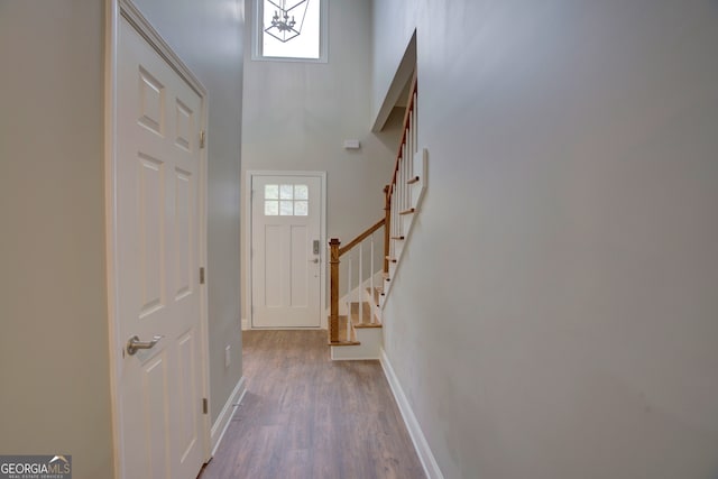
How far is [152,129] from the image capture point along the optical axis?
130 cm

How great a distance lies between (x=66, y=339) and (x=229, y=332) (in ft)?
4.95

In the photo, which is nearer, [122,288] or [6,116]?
[6,116]

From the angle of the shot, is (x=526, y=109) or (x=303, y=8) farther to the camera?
(x=303, y=8)

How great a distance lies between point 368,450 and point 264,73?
167 inches

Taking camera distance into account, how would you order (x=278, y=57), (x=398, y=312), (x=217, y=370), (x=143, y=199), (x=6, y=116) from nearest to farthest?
1. (x=6, y=116)
2. (x=143, y=199)
3. (x=217, y=370)
4. (x=398, y=312)
5. (x=278, y=57)

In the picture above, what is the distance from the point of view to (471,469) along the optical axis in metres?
1.33

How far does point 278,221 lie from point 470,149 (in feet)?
10.9

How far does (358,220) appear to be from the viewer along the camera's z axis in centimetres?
446

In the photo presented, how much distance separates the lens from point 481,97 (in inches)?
50.0

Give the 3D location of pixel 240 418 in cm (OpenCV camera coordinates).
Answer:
(-80, 121, 232)

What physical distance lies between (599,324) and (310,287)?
387cm

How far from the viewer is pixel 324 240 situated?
4.39m

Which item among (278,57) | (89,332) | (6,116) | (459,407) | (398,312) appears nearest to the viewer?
(6,116)

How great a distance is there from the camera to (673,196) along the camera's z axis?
0.56 meters

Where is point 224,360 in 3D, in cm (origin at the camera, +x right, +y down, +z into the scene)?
(-87, 79, 223)

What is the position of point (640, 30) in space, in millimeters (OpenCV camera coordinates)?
(509, -378, 622)

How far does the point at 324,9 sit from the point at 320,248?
3064 millimetres

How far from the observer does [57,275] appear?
83 cm

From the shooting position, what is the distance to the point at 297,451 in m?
2.01

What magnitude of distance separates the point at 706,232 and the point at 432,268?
135cm

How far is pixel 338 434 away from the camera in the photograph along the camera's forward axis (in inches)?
85.5
